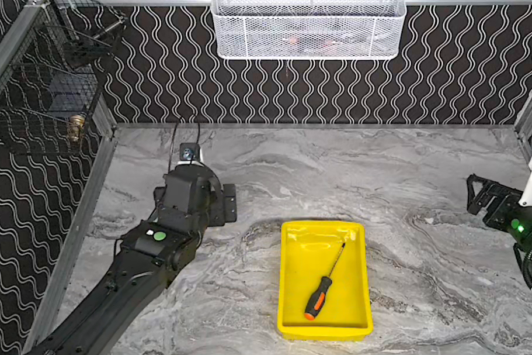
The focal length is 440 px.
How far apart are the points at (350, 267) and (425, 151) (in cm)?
40.3
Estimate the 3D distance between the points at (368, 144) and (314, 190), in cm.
21.9
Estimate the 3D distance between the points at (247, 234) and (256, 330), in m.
0.226
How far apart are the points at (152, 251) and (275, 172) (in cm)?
59.7
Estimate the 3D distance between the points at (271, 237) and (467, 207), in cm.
45.4
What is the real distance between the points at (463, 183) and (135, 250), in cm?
84.9
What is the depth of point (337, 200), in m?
1.073
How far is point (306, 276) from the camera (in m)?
0.936
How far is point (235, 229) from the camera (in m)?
1.025
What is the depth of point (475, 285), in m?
0.942
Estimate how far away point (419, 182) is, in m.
1.114
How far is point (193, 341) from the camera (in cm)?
86.3
